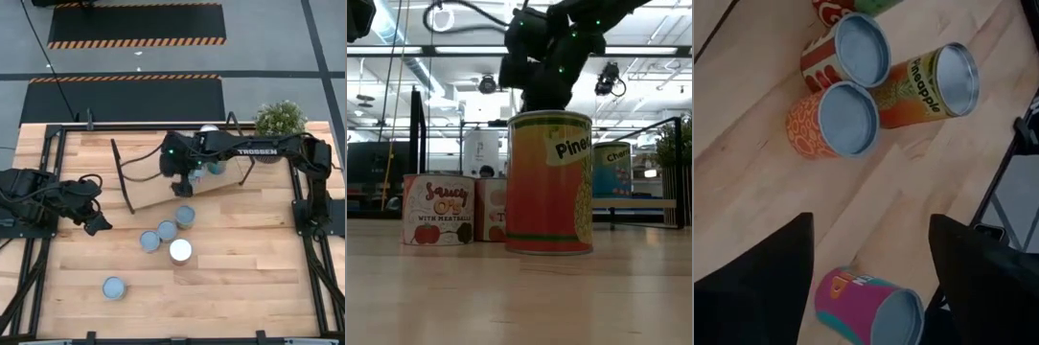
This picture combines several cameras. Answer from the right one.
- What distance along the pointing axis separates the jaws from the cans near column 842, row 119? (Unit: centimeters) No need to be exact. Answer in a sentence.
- To be level with the cans near column 842, row 119, the gripper must still advance 17 centimeters.
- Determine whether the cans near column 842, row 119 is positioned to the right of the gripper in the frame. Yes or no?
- no
